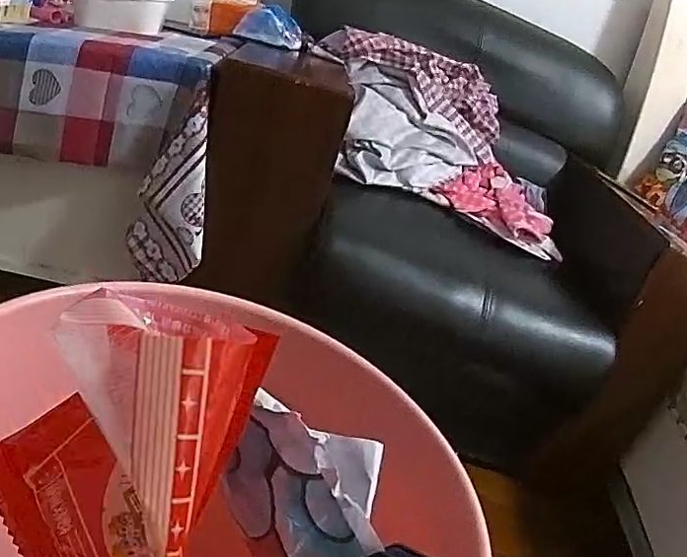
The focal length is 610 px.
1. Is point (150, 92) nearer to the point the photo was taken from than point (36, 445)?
no
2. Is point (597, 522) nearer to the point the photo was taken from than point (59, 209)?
no
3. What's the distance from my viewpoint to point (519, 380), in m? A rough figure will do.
0.94
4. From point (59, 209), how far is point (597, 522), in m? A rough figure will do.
1.14
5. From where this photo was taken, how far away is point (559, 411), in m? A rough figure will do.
0.99
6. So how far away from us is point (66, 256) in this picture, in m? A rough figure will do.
0.95
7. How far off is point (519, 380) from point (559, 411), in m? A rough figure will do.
0.12
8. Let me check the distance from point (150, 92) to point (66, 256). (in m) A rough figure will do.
0.34
